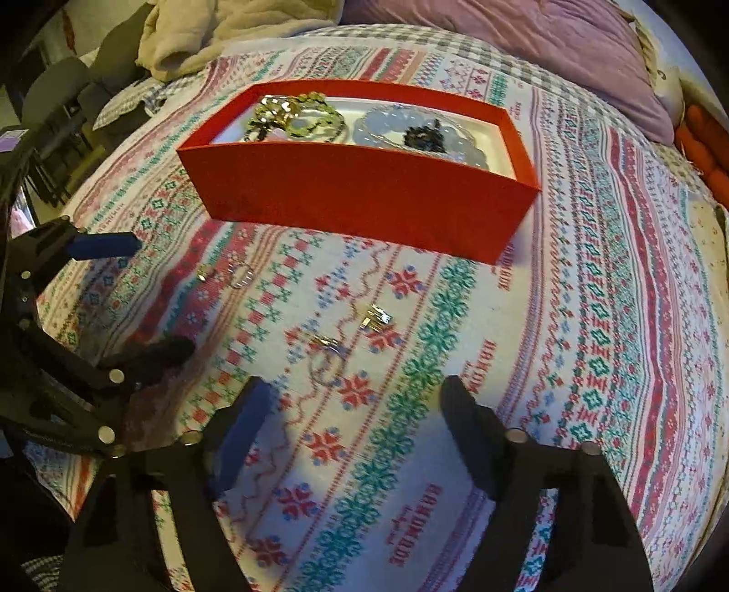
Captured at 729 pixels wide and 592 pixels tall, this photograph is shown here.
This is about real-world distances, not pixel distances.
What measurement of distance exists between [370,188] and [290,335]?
0.080 metres

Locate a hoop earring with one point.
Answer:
[326,362]

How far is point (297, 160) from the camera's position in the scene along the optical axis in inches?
4.56

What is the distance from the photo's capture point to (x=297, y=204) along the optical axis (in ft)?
0.466

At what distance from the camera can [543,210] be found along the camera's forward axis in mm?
164

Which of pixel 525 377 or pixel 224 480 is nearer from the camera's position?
pixel 224 480

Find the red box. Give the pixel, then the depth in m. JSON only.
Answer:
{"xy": [365, 201], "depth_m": 0.131}

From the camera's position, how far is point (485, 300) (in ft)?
0.447

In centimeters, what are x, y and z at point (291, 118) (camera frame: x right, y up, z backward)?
(-4.2, 12.1, -14.6)

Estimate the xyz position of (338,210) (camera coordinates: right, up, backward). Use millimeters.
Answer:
(-10, 51, -140)

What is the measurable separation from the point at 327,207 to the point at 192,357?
106 mm

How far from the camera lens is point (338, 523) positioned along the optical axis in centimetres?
9.4

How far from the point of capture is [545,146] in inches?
7.66

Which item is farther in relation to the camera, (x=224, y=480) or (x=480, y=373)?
(x=480, y=373)

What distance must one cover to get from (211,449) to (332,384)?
0.065 m

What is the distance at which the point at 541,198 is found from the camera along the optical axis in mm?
170

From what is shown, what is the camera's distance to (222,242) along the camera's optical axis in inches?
6.19

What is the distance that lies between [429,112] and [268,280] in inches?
5.83
